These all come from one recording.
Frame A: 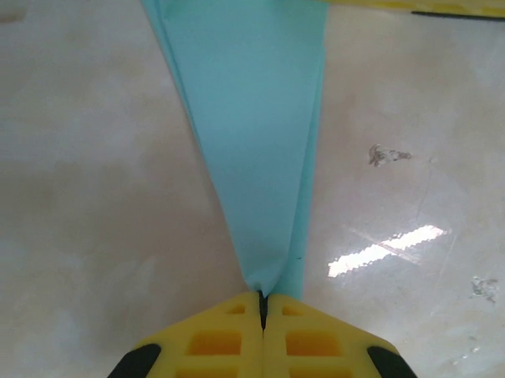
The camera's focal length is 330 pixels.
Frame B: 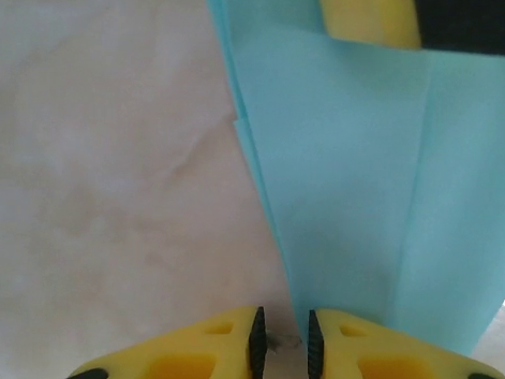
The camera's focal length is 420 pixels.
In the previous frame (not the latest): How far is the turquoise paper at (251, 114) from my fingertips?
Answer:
~2.2 inches
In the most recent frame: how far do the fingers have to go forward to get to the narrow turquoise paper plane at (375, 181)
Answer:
~0.4 inches
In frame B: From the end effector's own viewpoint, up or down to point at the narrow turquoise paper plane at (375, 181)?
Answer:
up
